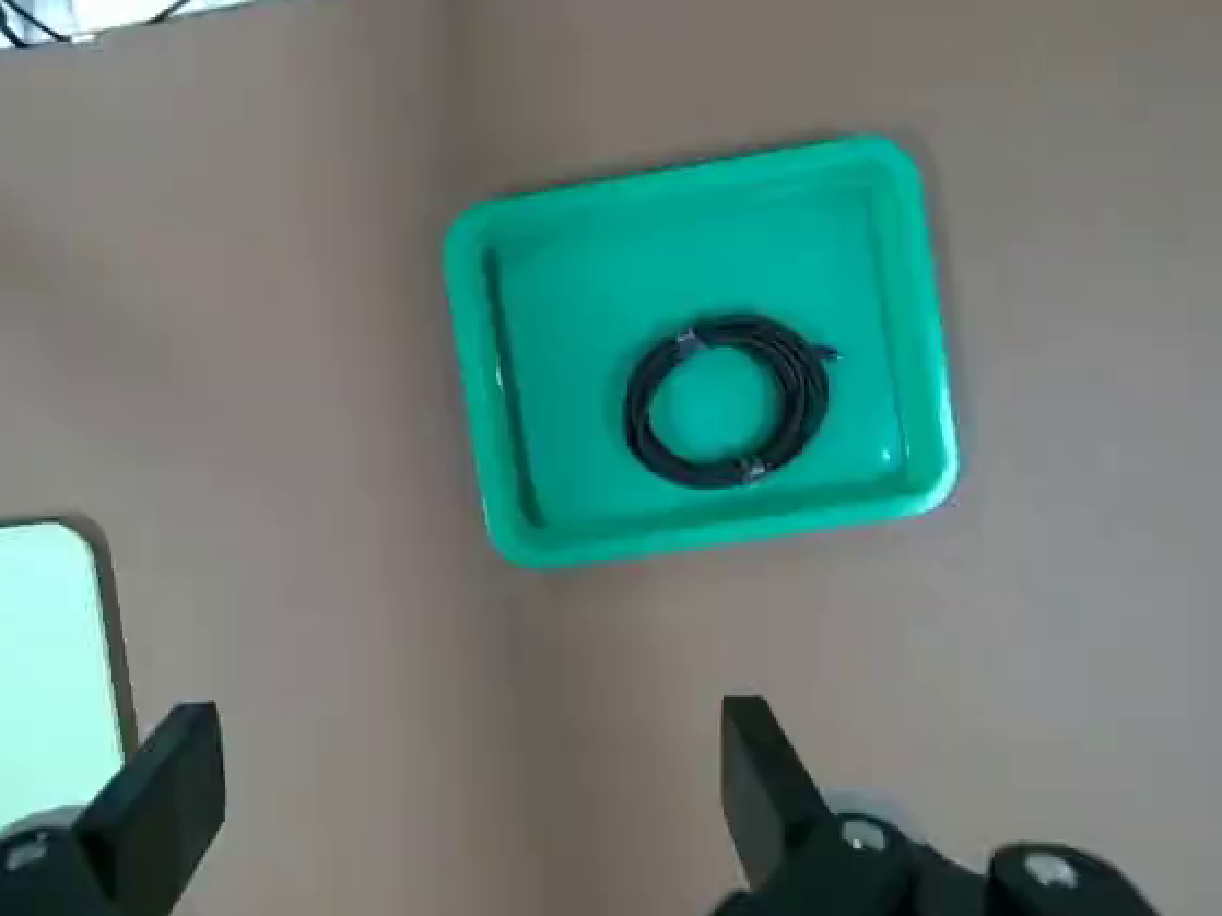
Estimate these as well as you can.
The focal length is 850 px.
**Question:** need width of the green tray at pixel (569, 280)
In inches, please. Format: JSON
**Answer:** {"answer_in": 13.1}

